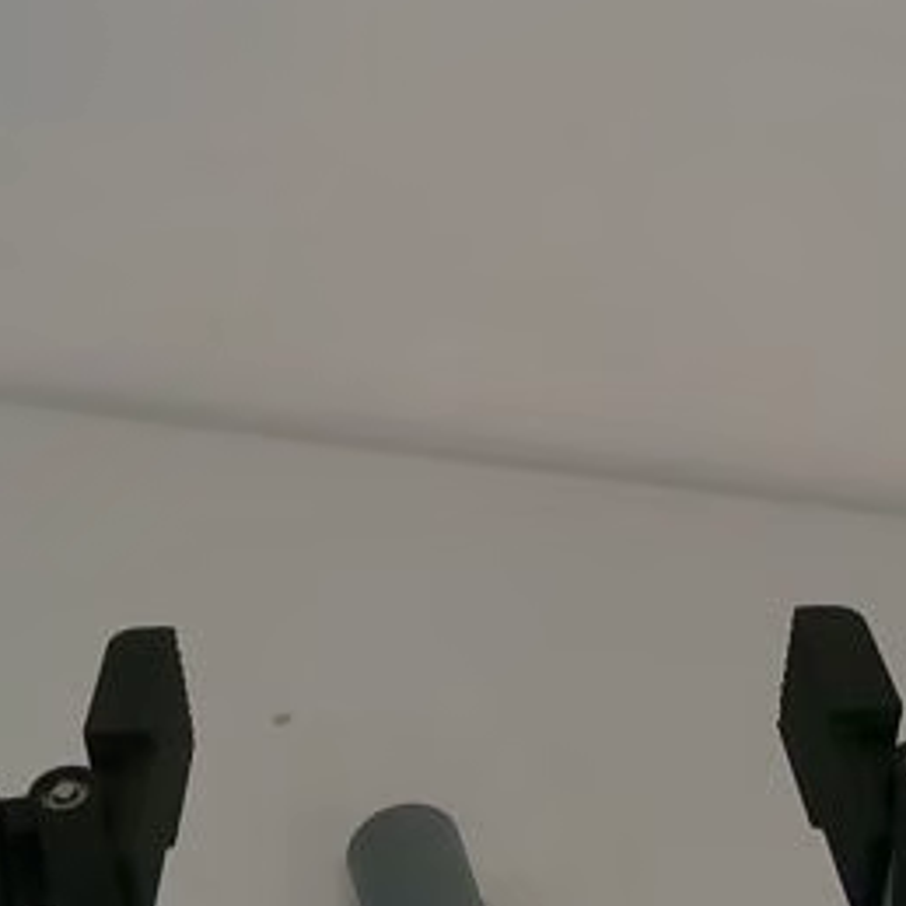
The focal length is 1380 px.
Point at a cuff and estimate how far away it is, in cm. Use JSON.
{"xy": [425, 883], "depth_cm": 29.0}
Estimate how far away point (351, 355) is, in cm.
48.2
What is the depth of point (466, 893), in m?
0.292
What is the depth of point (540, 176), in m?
0.432
